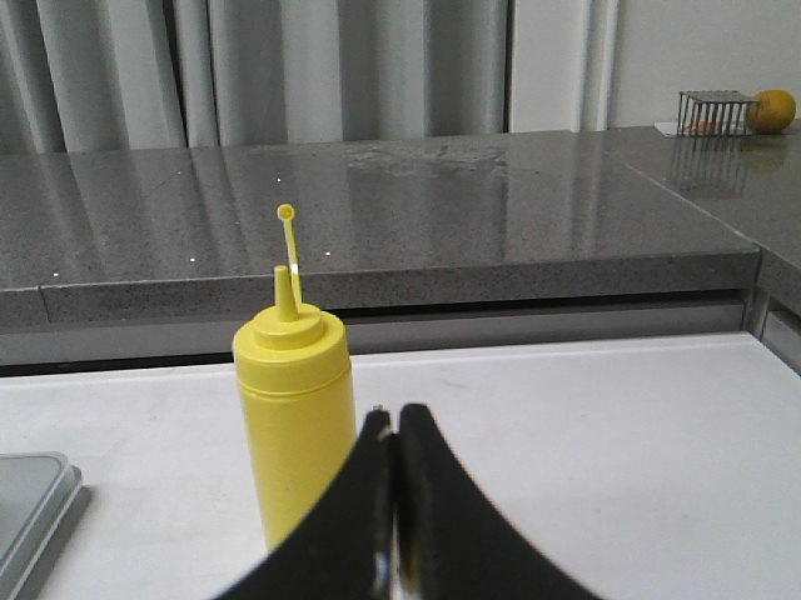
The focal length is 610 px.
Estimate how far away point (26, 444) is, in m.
0.51
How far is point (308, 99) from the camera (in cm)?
115.2
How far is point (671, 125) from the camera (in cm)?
110.2
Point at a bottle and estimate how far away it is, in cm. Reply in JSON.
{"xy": [290, 350], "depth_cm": 32.2}
